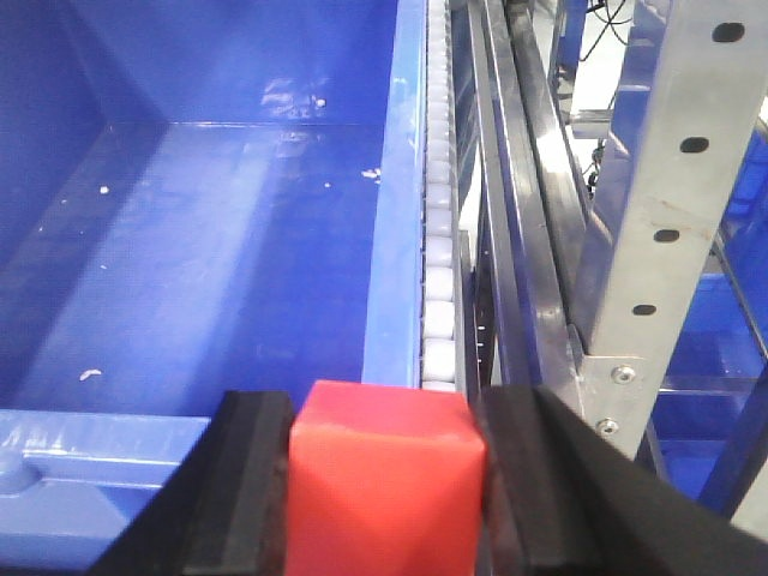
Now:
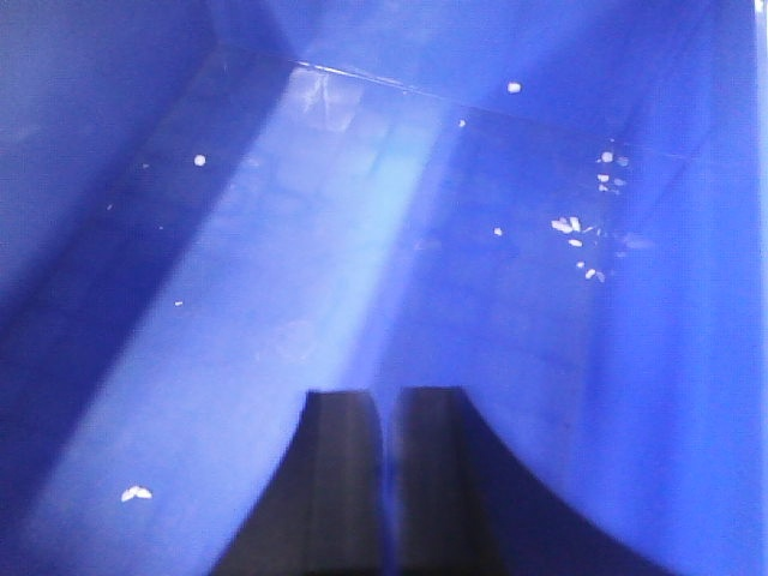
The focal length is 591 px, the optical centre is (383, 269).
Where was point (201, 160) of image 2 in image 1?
[105, 190]
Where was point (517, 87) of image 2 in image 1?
[323, 101]
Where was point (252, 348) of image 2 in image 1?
[161, 282]
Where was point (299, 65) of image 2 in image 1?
[171, 124]
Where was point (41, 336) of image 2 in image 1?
[3, 307]
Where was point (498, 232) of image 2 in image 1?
[327, 185]
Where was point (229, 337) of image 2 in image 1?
[144, 279]
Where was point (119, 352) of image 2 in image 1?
[63, 304]
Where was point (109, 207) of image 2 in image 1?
[40, 229]
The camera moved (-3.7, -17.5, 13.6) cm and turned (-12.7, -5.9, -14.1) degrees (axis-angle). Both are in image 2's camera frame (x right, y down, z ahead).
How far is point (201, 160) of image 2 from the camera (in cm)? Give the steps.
In image 1: (105, 190)
Lens distortion: small
With the camera's turn undone = (105, 190) rotated by (12.7, 5.9, 14.1) degrees = (204, -4)
Parallax in y = -4 - 160 = -164 px
Pixels from centre = -4 - 269 = -273 px
Depth = (focal length * move down - pixels from centre * move ahead) / parallax = (591 * (-17.5) - (-273) * 13.6) / (-164) = (-10342.5 - (-3712.8)) / (-164) = -6629.7 / (-164) = 40.4 cm
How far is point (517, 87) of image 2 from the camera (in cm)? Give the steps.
In image 1: (323, 101)
Lens distortion: small
With the camera's turn undone = (323, 101) rotated by (12.7, 5.9, 14.1) degrees = (445, -54)
Parallax in y = -54 - 87 = -141 px
Pixels from centre = -54 - 269 = -323 px
Depth = (focal length * move down - pixels from centre * move ahead) / parallax = (591 * (-17.5) - (-323) * 13.6) / (-141) = (-10342.5 - (-4392.8)) / (-141) = -5949.7 / (-141) = 42.2 cm
